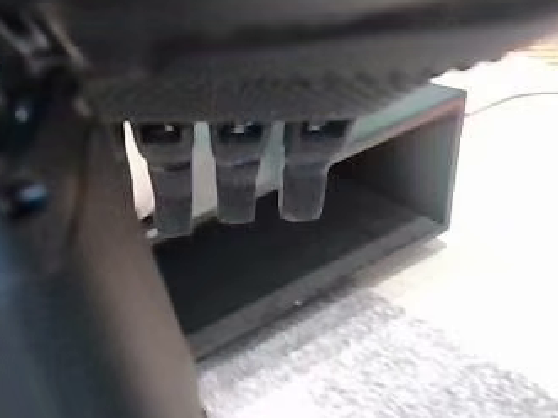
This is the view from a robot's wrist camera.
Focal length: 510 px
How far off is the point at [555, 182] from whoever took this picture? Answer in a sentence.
The point at [555, 182] has a depth from the camera of 82.3 centimeters.
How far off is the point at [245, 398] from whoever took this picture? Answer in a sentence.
The point at [245, 398] has a depth from the camera of 53.0 centimeters.
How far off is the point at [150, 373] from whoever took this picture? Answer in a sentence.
The point at [150, 373] has a depth from the camera of 7.7 centimeters.
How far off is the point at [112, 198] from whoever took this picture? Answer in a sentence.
The point at [112, 198] has a depth from the camera of 7.3 centimeters.
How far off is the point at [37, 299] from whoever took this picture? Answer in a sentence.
The point at [37, 299] has a depth from the camera of 5.9 centimeters.
